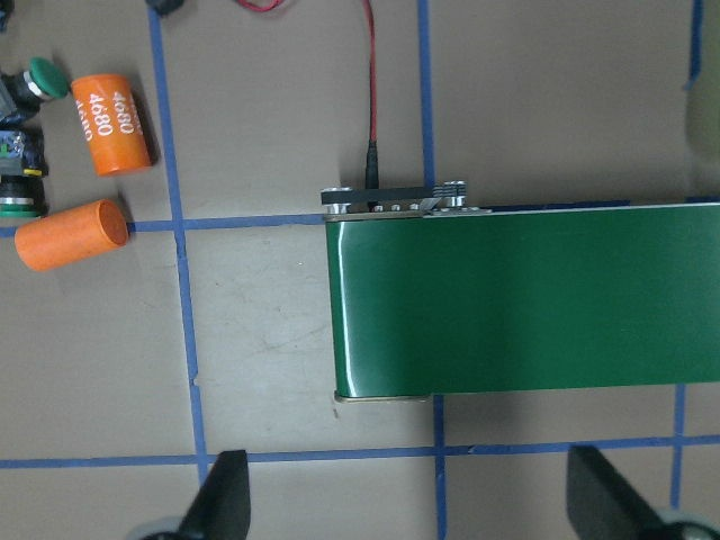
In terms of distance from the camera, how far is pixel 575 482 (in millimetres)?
139

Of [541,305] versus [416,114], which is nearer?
[541,305]

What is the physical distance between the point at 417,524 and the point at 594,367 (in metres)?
0.250

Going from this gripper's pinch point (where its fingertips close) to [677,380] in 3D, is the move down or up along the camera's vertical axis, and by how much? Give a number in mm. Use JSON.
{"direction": "down", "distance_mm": 34}

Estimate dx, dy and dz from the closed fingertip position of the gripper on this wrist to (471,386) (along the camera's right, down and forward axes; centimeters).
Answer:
(7.9, 3.8, 27.6)

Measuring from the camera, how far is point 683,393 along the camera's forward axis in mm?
517

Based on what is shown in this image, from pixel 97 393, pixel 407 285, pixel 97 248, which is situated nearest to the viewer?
pixel 407 285

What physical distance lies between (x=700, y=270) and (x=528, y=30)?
254mm

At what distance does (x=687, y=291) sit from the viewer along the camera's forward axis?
430mm

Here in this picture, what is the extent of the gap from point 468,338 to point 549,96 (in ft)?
0.767

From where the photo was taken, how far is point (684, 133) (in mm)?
479

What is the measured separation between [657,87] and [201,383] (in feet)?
1.679

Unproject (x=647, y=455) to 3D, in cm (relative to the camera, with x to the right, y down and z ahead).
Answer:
(28.8, 18.5, 52.7)

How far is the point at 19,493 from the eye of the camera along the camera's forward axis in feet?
1.754

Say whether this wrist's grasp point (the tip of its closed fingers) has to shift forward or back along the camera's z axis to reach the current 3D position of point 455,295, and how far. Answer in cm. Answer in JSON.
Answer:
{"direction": "forward", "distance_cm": 26.7}

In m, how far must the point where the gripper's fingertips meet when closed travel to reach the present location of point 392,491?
0.409

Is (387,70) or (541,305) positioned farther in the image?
(387,70)

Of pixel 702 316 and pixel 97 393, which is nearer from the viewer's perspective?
pixel 702 316

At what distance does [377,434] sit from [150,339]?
0.799 feet

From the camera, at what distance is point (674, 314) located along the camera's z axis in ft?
1.416

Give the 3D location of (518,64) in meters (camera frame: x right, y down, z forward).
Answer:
(0.140, -0.187, 0.470)

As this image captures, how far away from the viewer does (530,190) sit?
48.7 cm

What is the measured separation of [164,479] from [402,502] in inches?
9.59

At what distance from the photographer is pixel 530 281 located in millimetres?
426

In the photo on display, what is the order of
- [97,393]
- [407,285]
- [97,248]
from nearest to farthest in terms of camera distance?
[407,285], [97,248], [97,393]

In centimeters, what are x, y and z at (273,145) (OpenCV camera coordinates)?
(-8.2, -11.7, 48.1)

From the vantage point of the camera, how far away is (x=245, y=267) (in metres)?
0.499
